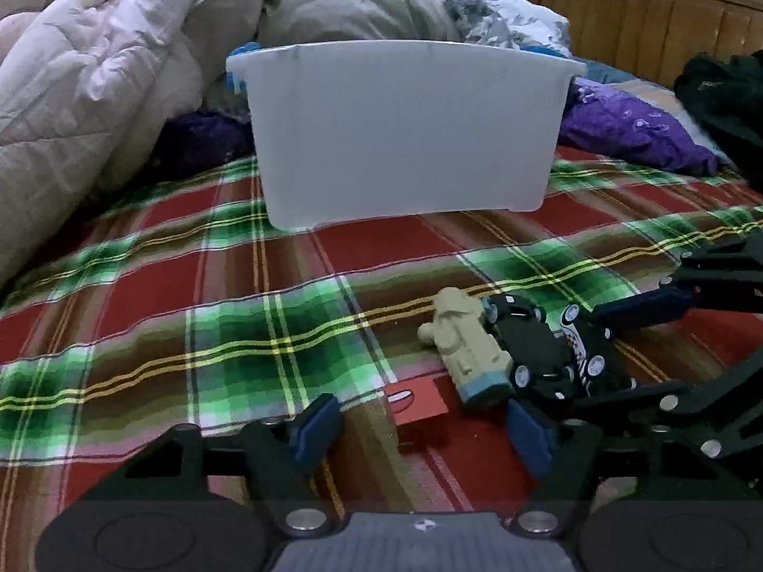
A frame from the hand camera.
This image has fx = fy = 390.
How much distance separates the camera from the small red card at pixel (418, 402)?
14.4 centimetres

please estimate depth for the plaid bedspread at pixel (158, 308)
20.8 centimetres

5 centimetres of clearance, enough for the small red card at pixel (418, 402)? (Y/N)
Y

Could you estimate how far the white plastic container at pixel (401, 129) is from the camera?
25.6 centimetres

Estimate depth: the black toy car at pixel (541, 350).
16.6 centimetres

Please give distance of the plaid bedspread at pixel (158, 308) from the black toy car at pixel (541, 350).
22.5 centimetres

